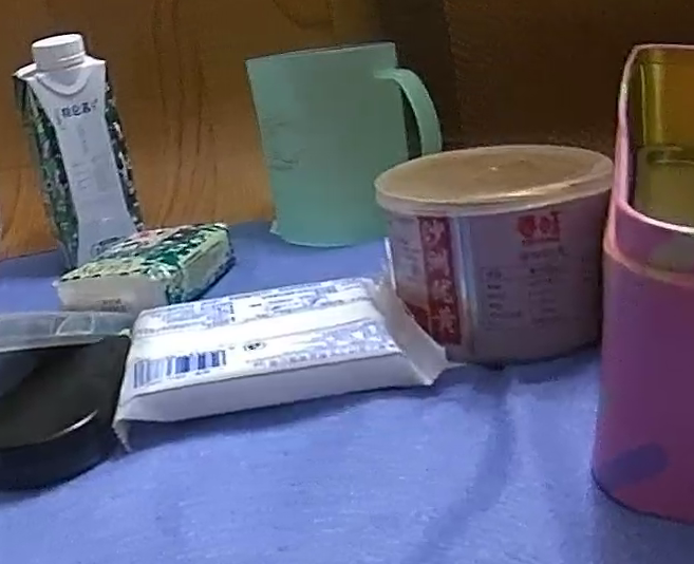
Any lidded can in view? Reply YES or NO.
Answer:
YES.
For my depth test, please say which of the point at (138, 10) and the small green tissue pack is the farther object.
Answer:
point at (138, 10)
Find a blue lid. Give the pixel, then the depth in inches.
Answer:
Not found.
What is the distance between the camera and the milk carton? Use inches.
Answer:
15
